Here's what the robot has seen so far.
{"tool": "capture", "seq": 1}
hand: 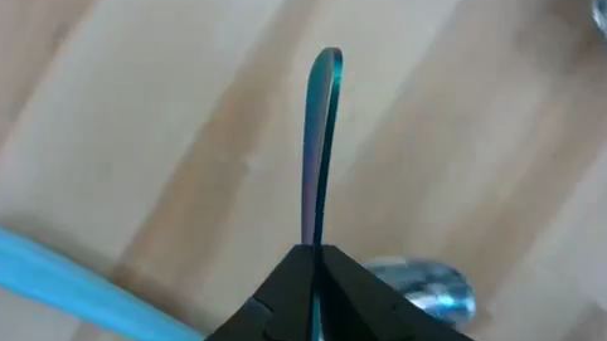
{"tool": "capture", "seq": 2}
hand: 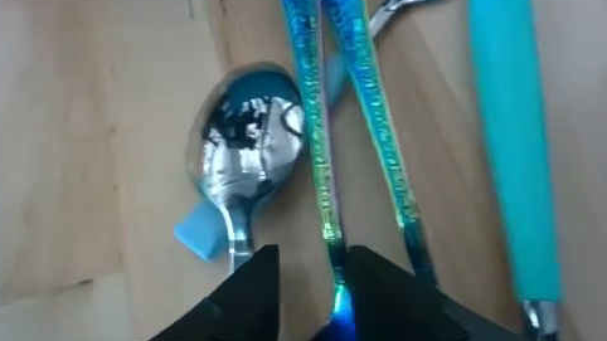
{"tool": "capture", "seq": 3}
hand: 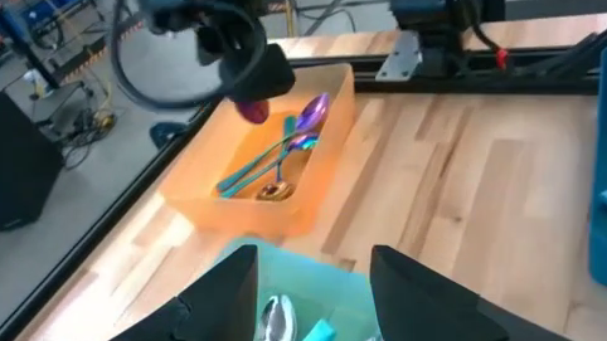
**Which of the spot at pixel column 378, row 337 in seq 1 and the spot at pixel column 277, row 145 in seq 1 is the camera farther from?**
the spot at pixel column 277, row 145 in seq 1

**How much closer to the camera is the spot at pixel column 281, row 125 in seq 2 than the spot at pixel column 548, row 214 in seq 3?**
26.7cm

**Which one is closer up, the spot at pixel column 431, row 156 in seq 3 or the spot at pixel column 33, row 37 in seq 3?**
the spot at pixel column 431, row 156 in seq 3

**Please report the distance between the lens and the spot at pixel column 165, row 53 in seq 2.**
15.1cm

